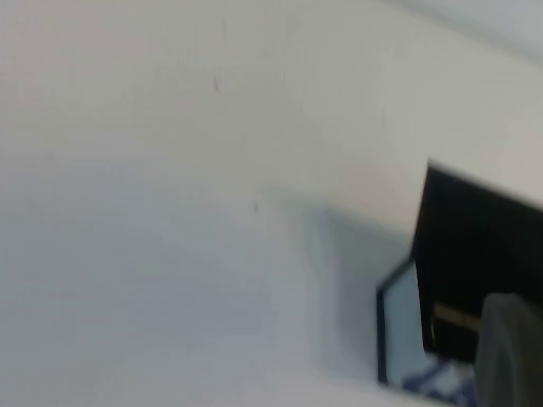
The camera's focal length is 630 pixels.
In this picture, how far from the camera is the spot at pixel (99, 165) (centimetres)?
33.0
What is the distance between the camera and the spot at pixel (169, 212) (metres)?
0.326
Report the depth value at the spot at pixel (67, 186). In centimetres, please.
31.4
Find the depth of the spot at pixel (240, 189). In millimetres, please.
357
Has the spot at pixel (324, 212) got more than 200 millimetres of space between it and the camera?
Yes
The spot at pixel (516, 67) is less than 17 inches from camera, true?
No
